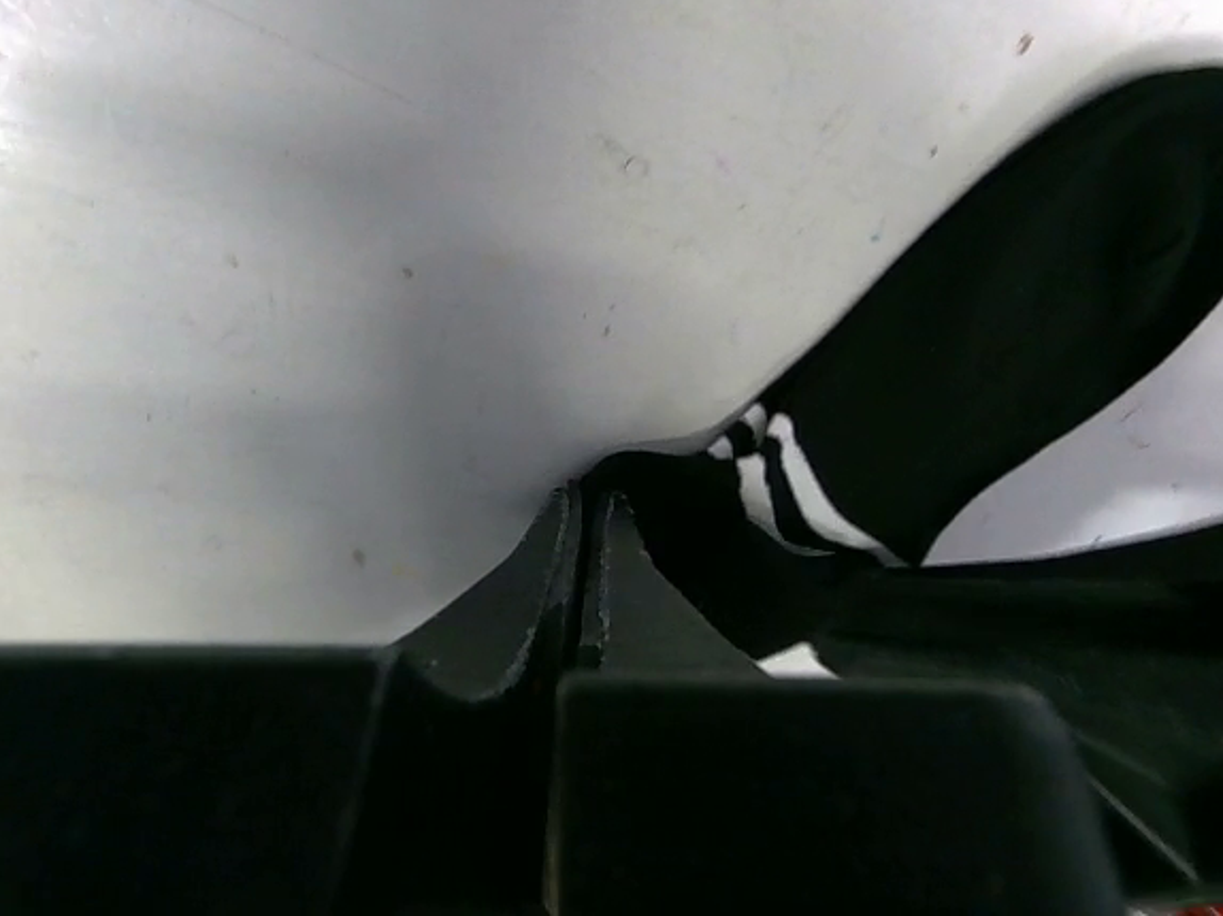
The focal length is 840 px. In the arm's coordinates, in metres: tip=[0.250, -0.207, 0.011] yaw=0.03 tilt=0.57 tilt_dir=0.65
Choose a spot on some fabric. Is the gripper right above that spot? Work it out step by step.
Fabric: pixel (1106, 235)
Spot straight below the gripper: (583, 495)
Error right in the picture ≈ 0.115 m
Error up in the picture ≈ 0.035 m
Picture right, in the arm's axes = (cos(yaw), sin(yaw)) = (cos(0.03), sin(0.03)) = (1.000, 0.030)
Picture up, in the arm's axes = (-sin(yaw), cos(yaw)) = (-0.030, 1.000)
Move = error right × picture right + error up × picture up = 0.115 × (1.000, 0.030) + 0.035 × (-0.030, 1.000) = (0.114, 0.038) m
Goal = tip + move = (0.250, -0.207) + (0.114, 0.038) = (0.364, -0.169) m
Distance to move = √(0.114² + 0.038²) = 0.120 m
Lined up (within 0.02 m)? 0.120 ≥ 0.02, so no
